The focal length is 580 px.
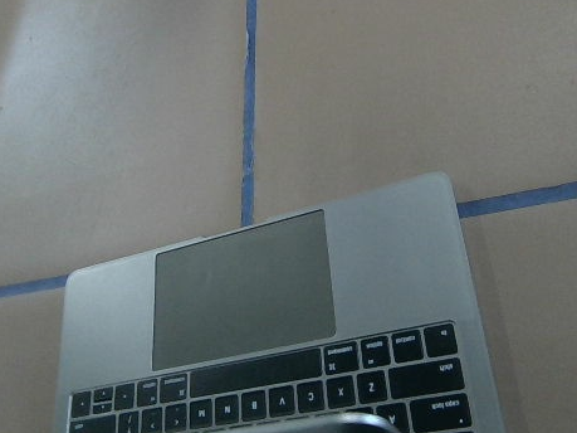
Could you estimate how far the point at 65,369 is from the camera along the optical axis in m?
0.43

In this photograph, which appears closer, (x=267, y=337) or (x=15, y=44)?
(x=267, y=337)

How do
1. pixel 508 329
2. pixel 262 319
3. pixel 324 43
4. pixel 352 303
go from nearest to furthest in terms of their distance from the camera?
1. pixel 508 329
2. pixel 352 303
3. pixel 262 319
4. pixel 324 43

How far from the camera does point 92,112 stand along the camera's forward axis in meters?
0.54

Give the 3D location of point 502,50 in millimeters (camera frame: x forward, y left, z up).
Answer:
(374, -141, 109)

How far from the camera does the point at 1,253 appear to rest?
20.82 inches

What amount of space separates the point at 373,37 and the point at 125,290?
0.26 meters

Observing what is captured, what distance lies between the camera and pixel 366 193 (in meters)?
0.37

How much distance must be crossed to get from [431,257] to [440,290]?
0.067 feet

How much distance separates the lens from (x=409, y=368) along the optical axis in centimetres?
32.1

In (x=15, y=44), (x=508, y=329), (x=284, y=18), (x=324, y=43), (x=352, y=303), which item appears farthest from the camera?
(x=15, y=44)

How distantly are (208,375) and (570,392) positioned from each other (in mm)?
214

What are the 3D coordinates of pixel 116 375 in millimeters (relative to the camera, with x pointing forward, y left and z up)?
(412, 119, -110)

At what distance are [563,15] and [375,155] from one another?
150mm

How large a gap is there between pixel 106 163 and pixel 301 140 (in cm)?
18.7

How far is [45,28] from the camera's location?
0.63m

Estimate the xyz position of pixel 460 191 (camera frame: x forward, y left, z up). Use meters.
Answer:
(0.353, -0.106, 0.015)

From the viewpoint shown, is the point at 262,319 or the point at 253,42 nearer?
the point at 262,319

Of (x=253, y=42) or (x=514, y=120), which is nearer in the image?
(x=514, y=120)

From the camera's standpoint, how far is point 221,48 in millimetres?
496

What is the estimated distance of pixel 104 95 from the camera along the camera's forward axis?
0.54m

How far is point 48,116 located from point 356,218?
0.35 m

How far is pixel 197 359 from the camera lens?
1.269ft
